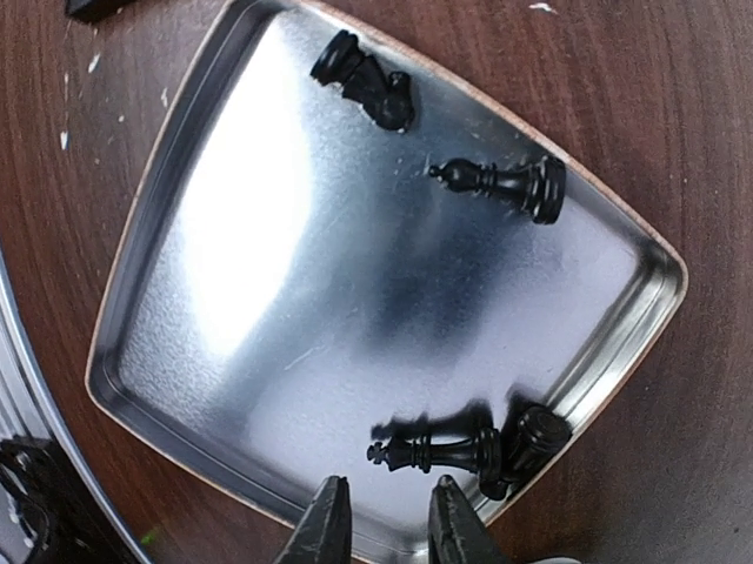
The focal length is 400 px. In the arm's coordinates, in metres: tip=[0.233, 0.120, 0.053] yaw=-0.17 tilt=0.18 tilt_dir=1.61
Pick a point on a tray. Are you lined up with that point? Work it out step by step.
Tray: at (307, 296)
Spot straight below the gripper: (393, 403)
Error right in the picture ≈ -0.027 m
Error up in the picture ≈ 0.040 m
Picture right, in the arm's axes = (cos(yaw), sin(yaw)) = (cos(-0.17), sin(-0.17)) = (0.986, -0.169)
Picture up, in the arm's axes = (-sin(yaw), cos(yaw)) = (0.169, 0.986)
Move = error right * picture right + error up * picture up = -0.027 * (0.986, -0.169) + 0.040 * (0.169, 0.986) = (-0.020, 0.044) m
New position = tip + move = (0.233, 0.120) + (-0.020, 0.044) = (0.213, 0.164) m
Distance to move = sqrt((-0.020)^2 + 0.044^2) = 0.048 m
Lined up (within 0.02 m)? 0.048 >= 0.02, so no
